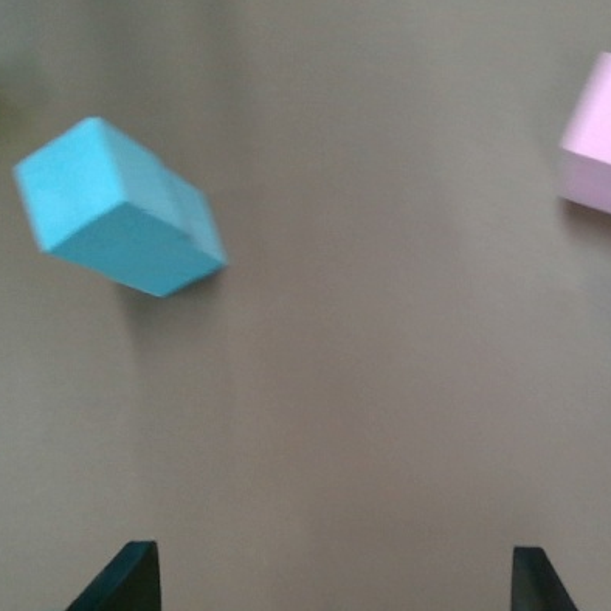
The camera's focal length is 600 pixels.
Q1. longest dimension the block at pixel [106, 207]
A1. Approximately 127mm

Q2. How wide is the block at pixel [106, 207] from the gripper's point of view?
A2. Approximately 86mm

